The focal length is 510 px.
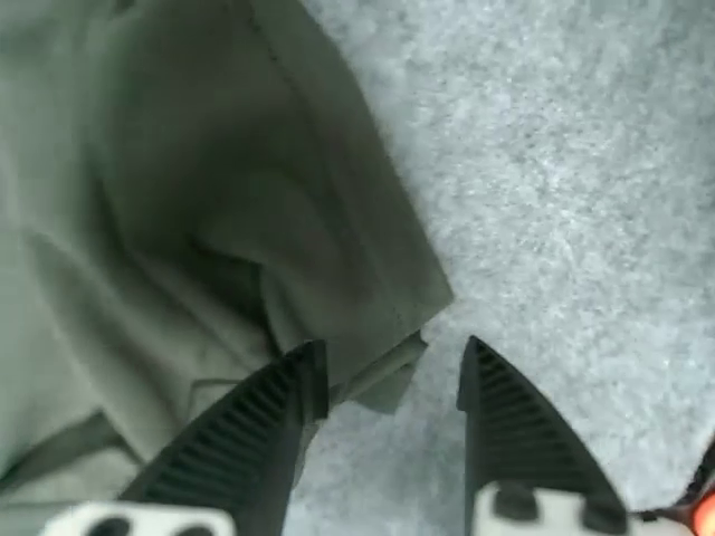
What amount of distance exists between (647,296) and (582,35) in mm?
74

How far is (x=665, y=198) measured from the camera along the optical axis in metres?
0.130

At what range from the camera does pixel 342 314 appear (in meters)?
0.141

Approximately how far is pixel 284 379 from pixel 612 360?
0.101m

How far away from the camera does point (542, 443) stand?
3.53 inches

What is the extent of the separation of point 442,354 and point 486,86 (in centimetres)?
7.7

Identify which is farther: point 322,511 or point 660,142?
point 322,511

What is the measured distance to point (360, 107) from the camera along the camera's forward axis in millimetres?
122

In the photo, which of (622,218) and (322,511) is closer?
(622,218)

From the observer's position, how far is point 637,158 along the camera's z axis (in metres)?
0.126

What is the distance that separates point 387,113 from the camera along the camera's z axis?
12.2 centimetres

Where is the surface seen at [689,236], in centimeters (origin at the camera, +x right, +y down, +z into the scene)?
(9.0, -0.7, 13.5)

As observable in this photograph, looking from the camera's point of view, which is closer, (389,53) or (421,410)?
(389,53)

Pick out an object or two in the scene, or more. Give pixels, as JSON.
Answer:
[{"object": "olive shirt", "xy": [223, 200]}]

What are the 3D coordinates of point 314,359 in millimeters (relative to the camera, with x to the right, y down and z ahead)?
(-8, 23, 123)

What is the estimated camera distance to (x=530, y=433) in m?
0.093

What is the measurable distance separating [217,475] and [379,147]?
0.081 metres

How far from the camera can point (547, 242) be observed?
0.136 m
